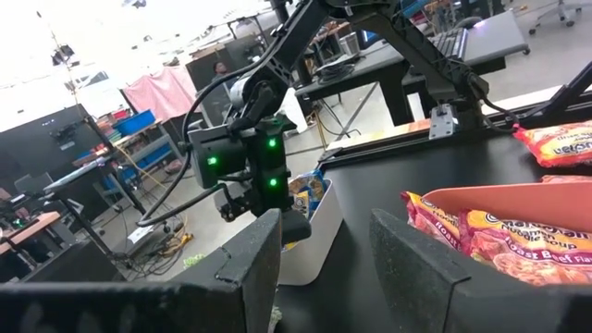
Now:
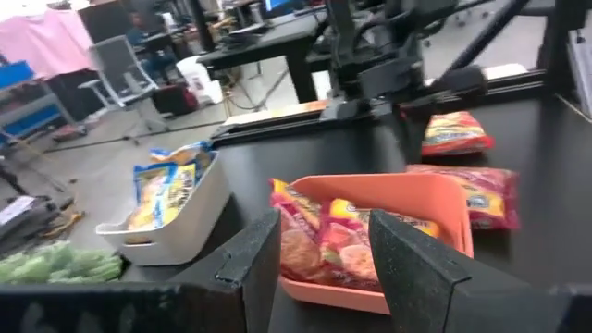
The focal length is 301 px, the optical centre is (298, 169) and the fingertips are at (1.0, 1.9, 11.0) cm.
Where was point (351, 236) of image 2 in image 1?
[500, 245]
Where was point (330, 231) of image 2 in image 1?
[477, 240]
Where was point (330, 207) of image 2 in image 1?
[468, 218]
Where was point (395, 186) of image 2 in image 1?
[536, 196]
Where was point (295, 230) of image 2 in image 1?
[439, 238]
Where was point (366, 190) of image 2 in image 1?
[503, 200]
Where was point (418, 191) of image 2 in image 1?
[565, 201]
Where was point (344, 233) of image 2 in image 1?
[493, 242]
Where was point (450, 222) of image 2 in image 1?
out of view
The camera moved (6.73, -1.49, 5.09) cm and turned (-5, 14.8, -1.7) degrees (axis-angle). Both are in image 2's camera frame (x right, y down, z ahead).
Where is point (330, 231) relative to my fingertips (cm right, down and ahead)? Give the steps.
Match in image 1: (477, 240)
Lens distortion: small
Corrected for the turn = (477, 240) rotated by (5, -14.8, 1.7) degrees = (381, 210)
Disparity in x = 381 − 330 = 51 px
Pixels from centre = 381 − 298 = 83 px
Depth = (focal length × move right − pixels from centre × move ahead) ÷ disparity = (301 × 6.73 − 83 × 5.09) ÷ 51 = (2025.73 − 422.47) ÷ 51 = 1603.26 ÷ 51 = 31.4 cm
Right of the camera = (x − centre x) × depth ÷ focal length = (330 − 298) × 31.4 ÷ 301 = 3.3 cm
Down from the camera = (y − centre y) × depth ÷ focal length = (231 − 169) × 31.4 ÷ 301 = 6.5 cm
Offset = (right, down, depth) − fingertips = (3.3, 6.5, 31.4) − (1.0, 1.9, 11.0) = (2.3, 4.6, 20.4) cm
Between the fingers? no
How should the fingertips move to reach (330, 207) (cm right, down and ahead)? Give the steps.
Match in image 1: (468, 218)
Lens distortion: small
Corrected for the turn = (468, 218) rotated by (5, -14.8, 1.7) degrees = (375, 191)
Disparity in x = 375 − 330 = 45 px
Pixels from centre = 375 − 298 = 77 px
Depth = (focal length × move right − pixels from centre × move ahead) ÷ disparity = (301 × 6.73 − 77 × 5.09) ÷ 45 = (2025.73 − 391.93) ÷ 45 = 1633.8 ÷ 45 = 36.3 cm
Right of the camera = (x − centre x) × depth ÷ focal length = (330 − 298) × 36.3 ÷ 301 = 3.9 cm
Down from the camera = (y − centre y) × depth ÷ focal length = (207 − 169) × 36.3 ÷ 301 = 4.6 cm
Offset = (right, down, depth) − fingertips = (3.9, 4.6, 36.3) − (1.0, 1.9, 11.0) = (2.9, 2.7, 25.3) cm
Between the fingers? no
